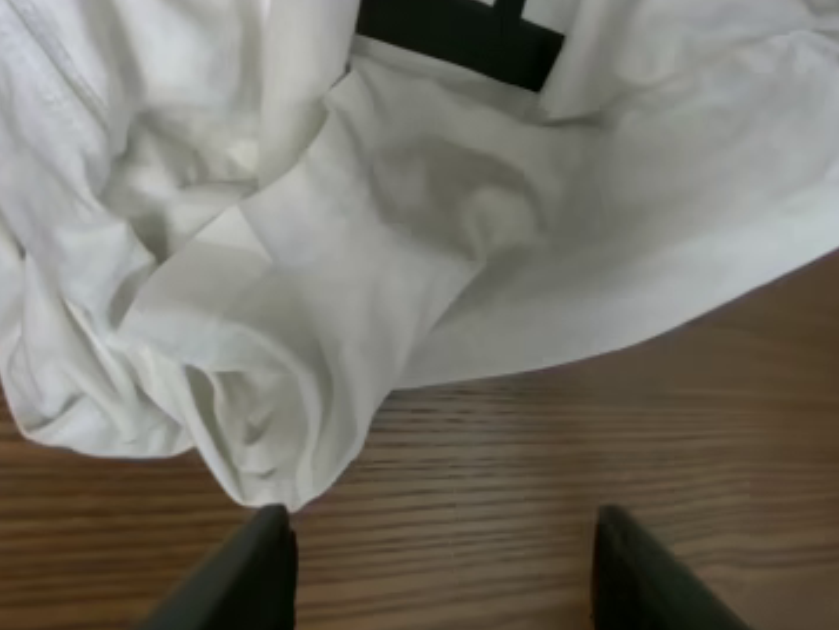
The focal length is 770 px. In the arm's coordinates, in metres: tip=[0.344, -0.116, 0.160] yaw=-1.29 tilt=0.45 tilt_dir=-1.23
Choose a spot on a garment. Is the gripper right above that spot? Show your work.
Garment: pixel (398, 132)
Where the gripper would land: (220, 192)
Gap right in the image ≈ 0.058 m
Gap up in the image ≈ 0.009 m
Image right, in the arm's axes = (cos(yaw), sin(yaw)) = (cos(-1.29), sin(-1.29)) = (0.277, -0.961)
Image up, in the arm's axes = (-sin(yaw), cos(yaw)) = (0.961, 0.277)
Move = gap right · image right + gap up · image up = 0.058 · (0.277, -0.961) + 0.009 · (0.961, 0.277) = (0.025, -0.053) m
Goal = tip + move = (0.344, -0.116) + (0.025, -0.053) = (0.369, -0.169) m
Distance to move = √(0.025² + (-0.053)²) = 0.059 m
Lined up (within 0.02 m)? 0.059 ≥ 0.02, so no
